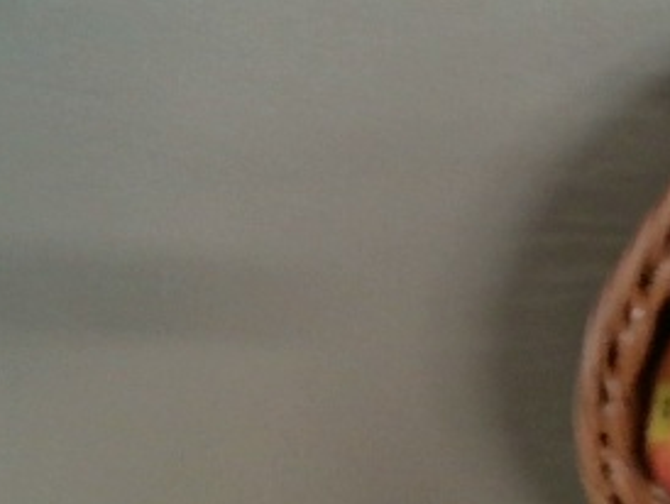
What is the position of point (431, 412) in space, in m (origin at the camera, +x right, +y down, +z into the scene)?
(0.040, 0.066, 0.384)

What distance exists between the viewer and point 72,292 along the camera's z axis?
0.39 meters

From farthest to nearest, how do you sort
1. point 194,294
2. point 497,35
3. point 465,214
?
1. point 194,294
2. point 465,214
3. point 497,35

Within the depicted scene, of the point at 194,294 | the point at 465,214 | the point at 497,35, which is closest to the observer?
the point at 497,35

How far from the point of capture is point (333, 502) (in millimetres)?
403

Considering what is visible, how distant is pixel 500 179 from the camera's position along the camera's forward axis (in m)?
0.35

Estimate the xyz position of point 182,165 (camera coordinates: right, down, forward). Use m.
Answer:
(-0.055, -0.032, 0.363)

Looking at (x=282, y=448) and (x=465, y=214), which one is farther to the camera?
(x=282, y=448)

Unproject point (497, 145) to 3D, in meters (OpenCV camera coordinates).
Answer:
(0.060, -0.039, 0.347)

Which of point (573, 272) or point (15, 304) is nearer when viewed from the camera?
point (573, 272)

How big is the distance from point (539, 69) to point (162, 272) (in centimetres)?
16.2

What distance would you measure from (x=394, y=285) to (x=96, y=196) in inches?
4.60

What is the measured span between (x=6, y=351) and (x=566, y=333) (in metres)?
0.23

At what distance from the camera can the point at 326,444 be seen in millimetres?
394

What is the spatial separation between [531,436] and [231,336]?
0.424 feet

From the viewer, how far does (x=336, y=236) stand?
0.36 m

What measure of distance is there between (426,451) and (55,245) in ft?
0.55

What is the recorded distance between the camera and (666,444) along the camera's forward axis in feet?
0.99

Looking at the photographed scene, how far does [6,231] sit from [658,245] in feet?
0.80

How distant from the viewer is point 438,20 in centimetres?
33.6

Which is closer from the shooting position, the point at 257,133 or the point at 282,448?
the point at 257,133

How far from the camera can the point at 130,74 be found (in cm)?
35.4

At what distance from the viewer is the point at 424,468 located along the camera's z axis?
0.39 metres
